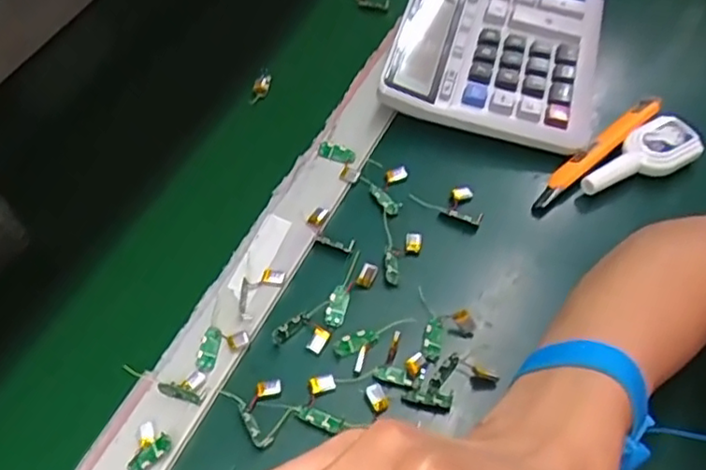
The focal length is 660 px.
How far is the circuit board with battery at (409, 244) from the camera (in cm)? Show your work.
Endpoints: (385, 210), (386, 284)
Physical size ≈ 5.1 cm
Apparent size = √((386 − 385)² + (284 − 210)²) = 74 px
Distance from the camera = focal length × physical size ÷ apparent size = 660 × 5.1 ÷ 74 = 45.5 cm
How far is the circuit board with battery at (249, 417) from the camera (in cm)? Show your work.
Endpoints: (219, 392), (294, 411)
Physical size ≈ 4.5 cm
Apparent size = √((294 − 219)² + (411 − 392)²) = 77 px
Distance from the camera = focal length × physical size ÷ apparent size = 660 × 4.5 ÷ 77 = 38.6 cm
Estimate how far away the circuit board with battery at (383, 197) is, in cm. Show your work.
Endpoints: (368, 188), (398, 213)
Physical size ≈ 2.8 cm
Apparent size = √((398 − 368)² + (213 − 188)²) = 39 px
Distance from the camera = focal length × physical size ÷ apparent size = 660 × 2.8 ÷ 39 = 47.4 cm
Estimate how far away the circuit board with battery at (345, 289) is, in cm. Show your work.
Endpoints: (367, 263), (328, 328)
Physical size ≈ 5.0 cm
Apparent size = √((367 − 328)² + (328 − 263)²) = 76 px
Distance from the camera = focal length × physical size ÷ apparent size = 660 × 5.0 ÷ 76 = 43.4 cm
